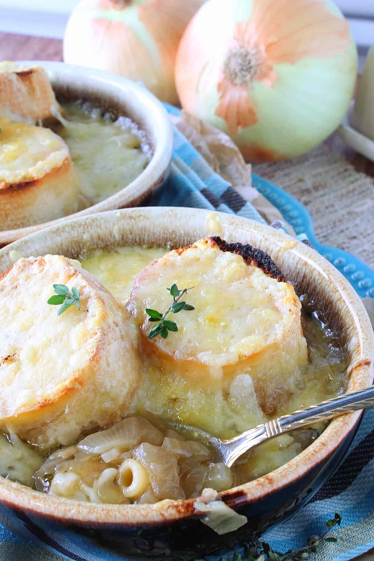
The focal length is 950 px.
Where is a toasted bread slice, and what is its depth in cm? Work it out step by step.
Pixel: (225, 320)
Opposite edges: (150, 265), (299, 376)
Span in the image = sqrt((299 - 150)^2 + (376 - 265)^2) = 186 px
True span: about 6.4 cm
Distance from the camera = focal length * true span / span in the image = 950 * 6.4 / 186 = 32.7 cm
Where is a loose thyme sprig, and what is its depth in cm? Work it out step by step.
Pixel: (161, 317)
Opposite edges: (151, 338), (191, 286)
Span in the image = sqrt((191 - 151)^2 + (338 - 286)^2) = 66 px
True span: about 2.2 cm
Distance from the camera = focal length * true span / span in the image = 950 * 2.2 / 66 = 31.7 cm
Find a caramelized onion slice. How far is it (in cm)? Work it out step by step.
Pixel: (122, 436)
Opposite edges: (78, 446), (157, 429)
Span in the image = sqrt((157 - 78)^2 + (446 - 429)^2) = 81 px
True span: about 2.6 cm
Distance from the camera = focal length * true span / span in the image = 950 * 2.6 / 81 = 30.5 cm
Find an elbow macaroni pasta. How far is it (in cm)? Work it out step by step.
Pixel: (133, 478)
Opposite edges: (129, 457), (136, 497)
Span in the image = sqrt((136 - 129)^2 + (497 - 457)^2) = 41 px
True span: about 1.2 cm
Distance from the camera = focal length * true span / span in the image = 950 * 1.2 / 41 = 27.8 cm
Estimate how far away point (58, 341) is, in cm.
31.4
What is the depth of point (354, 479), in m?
0.341
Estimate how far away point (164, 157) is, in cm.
44.6
